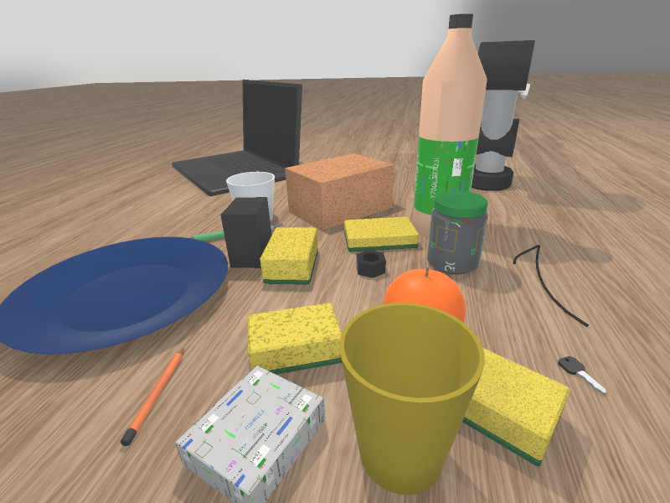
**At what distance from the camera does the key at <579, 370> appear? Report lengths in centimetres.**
Somewhere near 34.8 centimeters.

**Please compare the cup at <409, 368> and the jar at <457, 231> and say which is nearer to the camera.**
The cup, by the look of it.

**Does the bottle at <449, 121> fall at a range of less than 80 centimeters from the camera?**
yes

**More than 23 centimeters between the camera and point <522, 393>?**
yes

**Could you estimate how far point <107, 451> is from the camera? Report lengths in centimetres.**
It's 29.3 centimeters away.

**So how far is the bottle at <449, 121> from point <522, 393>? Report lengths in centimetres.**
About 37.2 centimeters apart.

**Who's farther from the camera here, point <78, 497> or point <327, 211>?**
I think point <327, 211>.

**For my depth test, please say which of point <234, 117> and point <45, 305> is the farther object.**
Point <234, 117> is further.

